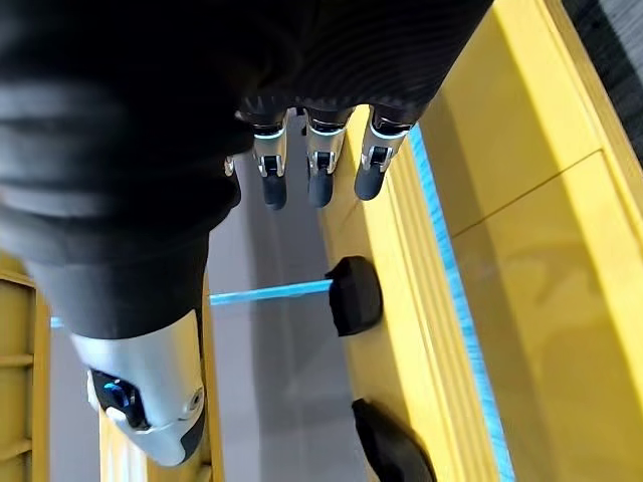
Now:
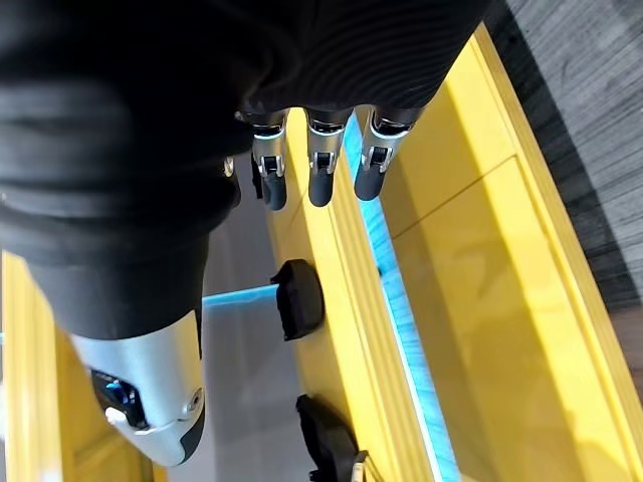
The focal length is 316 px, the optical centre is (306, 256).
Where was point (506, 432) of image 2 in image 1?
[576, 451]
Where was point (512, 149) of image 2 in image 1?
[598, 142]
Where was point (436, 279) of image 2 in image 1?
[501, 282]
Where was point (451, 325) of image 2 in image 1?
[517, 333]
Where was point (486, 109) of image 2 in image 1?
[567, 98]
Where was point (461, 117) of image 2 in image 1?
[537, 107]
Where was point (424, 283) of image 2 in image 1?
[486, 286]
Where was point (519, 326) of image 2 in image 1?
[599, 338]
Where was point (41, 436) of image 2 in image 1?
hidden
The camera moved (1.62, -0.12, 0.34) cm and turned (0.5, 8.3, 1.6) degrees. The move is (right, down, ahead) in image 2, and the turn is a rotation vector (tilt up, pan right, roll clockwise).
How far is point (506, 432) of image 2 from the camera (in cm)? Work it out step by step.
Same point in image 1: (576, 451)
Lens distortion: small
Corrected for the turn = (576, 451) rotated by (-0.5, -8.3, -1.6) degrees = (511, 428)
Shift in x = 511 - 506 = 5 px, too small to triangulate
Depth by eye ≈ 58.6 cm
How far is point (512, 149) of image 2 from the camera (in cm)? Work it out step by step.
Same point in image 1: (598, 142)
Lens distortion: small
Corrected for the turn = (598, 142) rotated by (-0.5, -8.3, -1.6) degrees = (519, 151)
Shift in x = 519 - 512 = 7 px, too small to triangulate
Depth by eye ≈ 49.5 cm
